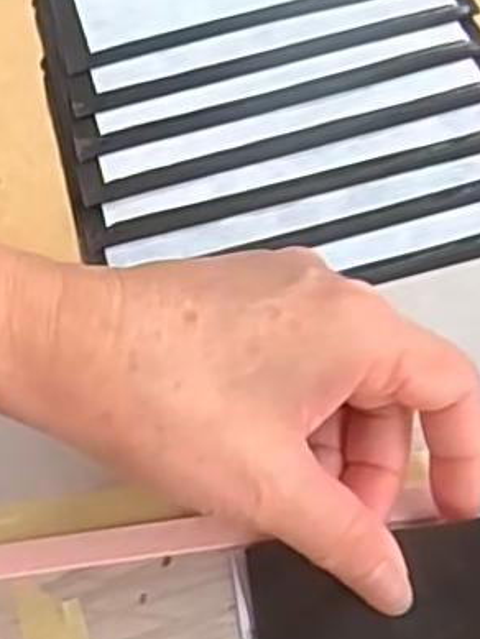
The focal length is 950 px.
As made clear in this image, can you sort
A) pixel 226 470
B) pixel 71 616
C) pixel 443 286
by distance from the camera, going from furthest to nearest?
pixel 443 286 → pixel 71 616 → pixel 226 470

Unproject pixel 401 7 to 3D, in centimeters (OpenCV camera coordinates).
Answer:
(6.7, -12.9, 38.9)

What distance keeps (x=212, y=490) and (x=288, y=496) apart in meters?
0.021

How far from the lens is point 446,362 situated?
10.34 inches

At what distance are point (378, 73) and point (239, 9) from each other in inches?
2.57

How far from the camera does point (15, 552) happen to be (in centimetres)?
29.7

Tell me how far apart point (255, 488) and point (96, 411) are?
0.046 metres

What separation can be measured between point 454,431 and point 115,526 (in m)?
0.106

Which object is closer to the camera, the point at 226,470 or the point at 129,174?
the point at 226,470

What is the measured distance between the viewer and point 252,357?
23.9 cm

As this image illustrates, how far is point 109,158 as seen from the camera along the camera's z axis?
0.361m

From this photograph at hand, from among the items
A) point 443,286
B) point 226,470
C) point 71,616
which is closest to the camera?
point 226,470

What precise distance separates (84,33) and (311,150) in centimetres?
11.1

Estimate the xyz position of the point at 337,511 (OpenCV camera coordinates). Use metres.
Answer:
(0.025, 0.050, 0.263)

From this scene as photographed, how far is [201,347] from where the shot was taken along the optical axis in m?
0.236

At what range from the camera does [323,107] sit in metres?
0.369

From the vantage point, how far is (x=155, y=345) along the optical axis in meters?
0.232

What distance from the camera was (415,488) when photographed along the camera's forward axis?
1.000ft

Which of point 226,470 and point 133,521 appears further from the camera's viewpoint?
point 133,521

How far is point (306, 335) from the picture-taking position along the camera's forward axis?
243 millimetres

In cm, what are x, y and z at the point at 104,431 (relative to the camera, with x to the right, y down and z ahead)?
(-3.3, 2.7, 23.3)

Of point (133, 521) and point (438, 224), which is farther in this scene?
point (438, 224)

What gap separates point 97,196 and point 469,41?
0.162 meters
